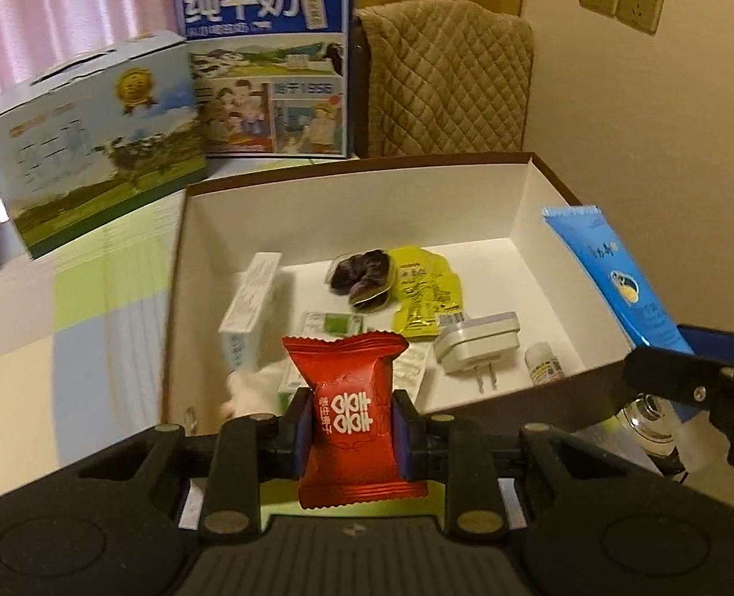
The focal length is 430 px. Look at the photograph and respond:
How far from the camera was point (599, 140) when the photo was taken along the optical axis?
2.373 feet

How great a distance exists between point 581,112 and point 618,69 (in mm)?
132

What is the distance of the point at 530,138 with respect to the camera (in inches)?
34.85

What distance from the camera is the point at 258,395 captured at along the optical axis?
0.947 ft

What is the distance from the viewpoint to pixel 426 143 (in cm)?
73.9

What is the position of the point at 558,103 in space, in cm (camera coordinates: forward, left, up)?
(77.3, -40.0, 40.1)

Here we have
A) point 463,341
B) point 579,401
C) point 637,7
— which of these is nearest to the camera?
point 579,401

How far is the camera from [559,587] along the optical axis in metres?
0.044

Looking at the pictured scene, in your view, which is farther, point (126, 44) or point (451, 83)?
point (451, 83)

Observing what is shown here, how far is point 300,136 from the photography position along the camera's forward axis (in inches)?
22.16

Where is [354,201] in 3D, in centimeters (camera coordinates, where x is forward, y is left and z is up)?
(40.0, 1.2, 9.1)

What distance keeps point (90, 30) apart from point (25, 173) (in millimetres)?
1000

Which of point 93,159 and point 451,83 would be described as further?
point 451,83

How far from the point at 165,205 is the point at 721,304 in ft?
3.003

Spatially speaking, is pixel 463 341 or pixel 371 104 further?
pixel 371 104

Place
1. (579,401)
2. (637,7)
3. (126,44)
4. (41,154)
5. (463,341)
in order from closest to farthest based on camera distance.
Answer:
(579,401)
(463,341)
(41,154)
(126,44)
(637,7)

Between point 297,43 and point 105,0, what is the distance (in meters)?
1.002

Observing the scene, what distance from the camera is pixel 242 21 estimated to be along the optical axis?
1.433ft

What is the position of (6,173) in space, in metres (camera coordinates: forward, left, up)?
(0.355, 0.415, 0.144)

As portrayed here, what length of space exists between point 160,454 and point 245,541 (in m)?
0.033

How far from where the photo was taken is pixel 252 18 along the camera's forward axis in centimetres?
43.4

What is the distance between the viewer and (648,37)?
1.715 feet

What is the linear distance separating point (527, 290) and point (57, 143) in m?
0.556
